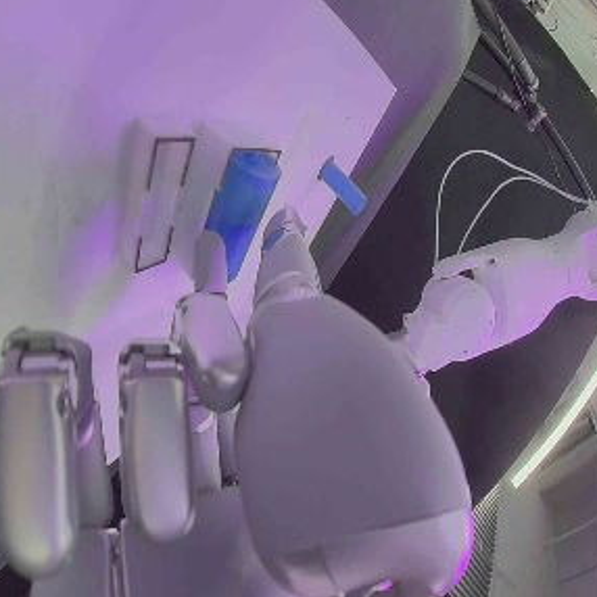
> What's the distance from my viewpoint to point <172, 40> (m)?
0.077 meters
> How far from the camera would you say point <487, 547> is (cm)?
124.5 centimeters
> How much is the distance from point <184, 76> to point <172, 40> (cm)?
1.4 centimeters
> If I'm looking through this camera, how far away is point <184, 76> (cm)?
9.0 centimeters
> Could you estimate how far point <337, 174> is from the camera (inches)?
8.8 inches
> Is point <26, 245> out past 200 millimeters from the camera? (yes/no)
no
